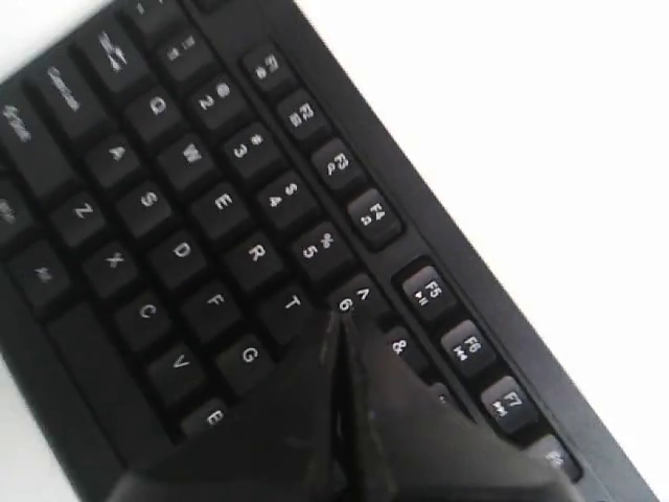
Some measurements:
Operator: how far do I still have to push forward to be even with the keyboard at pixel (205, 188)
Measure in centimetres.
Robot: about 5.4 centimetres
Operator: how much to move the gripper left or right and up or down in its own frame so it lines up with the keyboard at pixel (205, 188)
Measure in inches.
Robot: 1.6 inches to the left and 1.2 inches up
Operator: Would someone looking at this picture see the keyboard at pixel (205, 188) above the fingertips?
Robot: yes
